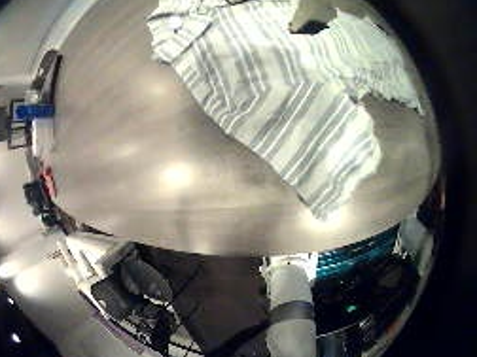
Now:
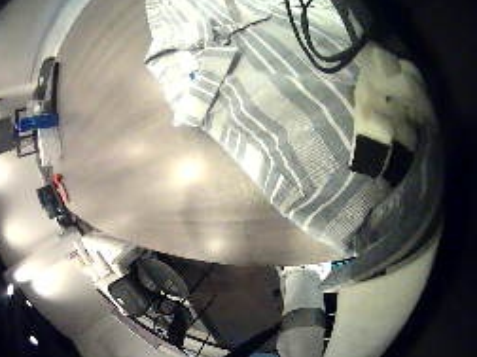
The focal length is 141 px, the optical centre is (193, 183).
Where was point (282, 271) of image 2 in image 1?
[268, 267]
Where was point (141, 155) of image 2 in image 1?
[134, 145]
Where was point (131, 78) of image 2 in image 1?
[132, 74]
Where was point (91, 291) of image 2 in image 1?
[74, 293]
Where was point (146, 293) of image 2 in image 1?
[129, 295]
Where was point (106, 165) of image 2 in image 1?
[99, 155]
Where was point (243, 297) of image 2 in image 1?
[228, 303]
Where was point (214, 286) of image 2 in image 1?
[199, 291]
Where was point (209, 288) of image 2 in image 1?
[193, 293]
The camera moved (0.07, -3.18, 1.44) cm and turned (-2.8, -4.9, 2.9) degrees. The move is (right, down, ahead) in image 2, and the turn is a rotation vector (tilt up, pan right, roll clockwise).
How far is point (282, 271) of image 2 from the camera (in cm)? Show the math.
Match in image 1: (268, 267)
Lens distortion: too large to triangulate
Depth ≈ 27.9 cm
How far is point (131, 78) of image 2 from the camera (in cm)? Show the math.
Match in image 1: (132, 74)
Lens distortion: too large to triangulate
Depth ≈ 22.5 cm
